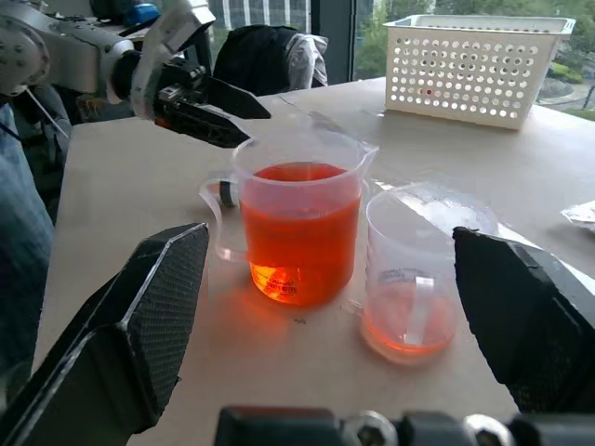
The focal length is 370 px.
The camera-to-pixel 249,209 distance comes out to 9.6 inches.
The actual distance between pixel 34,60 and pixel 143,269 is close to 13.3 inches.
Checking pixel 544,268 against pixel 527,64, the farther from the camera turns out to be pixel 527,64.
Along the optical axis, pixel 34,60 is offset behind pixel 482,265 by 8.8 inches.
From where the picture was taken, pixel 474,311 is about 3.5 inches away.
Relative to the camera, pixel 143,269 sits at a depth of 2.8 inches.
